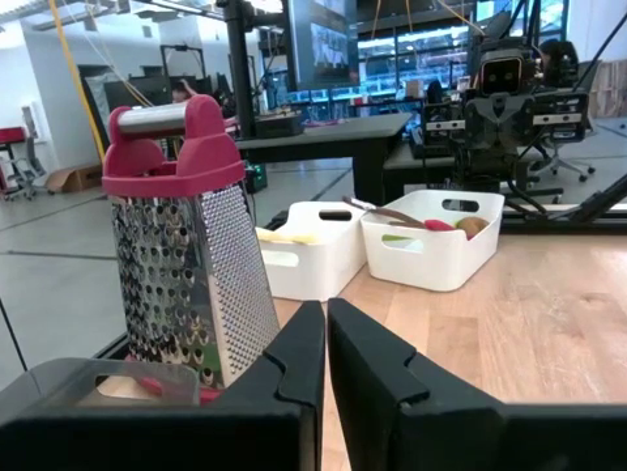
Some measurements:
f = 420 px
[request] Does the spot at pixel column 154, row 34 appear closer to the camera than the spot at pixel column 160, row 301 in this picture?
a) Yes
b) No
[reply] b
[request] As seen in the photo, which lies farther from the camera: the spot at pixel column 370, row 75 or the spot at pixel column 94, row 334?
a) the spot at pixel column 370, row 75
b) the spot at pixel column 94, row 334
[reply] a
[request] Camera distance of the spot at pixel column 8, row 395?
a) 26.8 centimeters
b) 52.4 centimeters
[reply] a
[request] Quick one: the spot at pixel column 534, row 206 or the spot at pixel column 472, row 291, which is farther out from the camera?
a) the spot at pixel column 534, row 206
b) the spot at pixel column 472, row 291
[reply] a
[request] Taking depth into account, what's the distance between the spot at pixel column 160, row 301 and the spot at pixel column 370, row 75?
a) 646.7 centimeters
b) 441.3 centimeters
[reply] b
